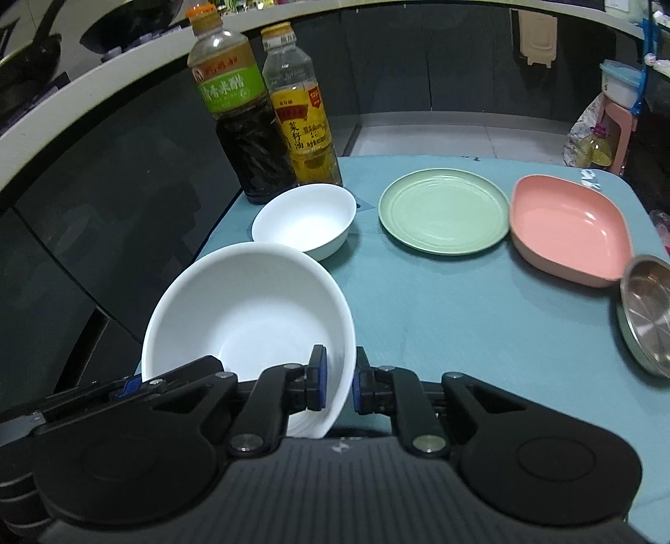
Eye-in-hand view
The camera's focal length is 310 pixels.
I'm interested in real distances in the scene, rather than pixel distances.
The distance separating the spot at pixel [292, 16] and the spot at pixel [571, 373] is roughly 1026 mm.
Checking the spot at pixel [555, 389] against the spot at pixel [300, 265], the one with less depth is the spot at pixel [300, 265].
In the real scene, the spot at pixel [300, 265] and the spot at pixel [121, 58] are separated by 408 mm, point to point.
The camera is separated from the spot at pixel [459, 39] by 1036 mm.
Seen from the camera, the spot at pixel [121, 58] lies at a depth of 257 mm.
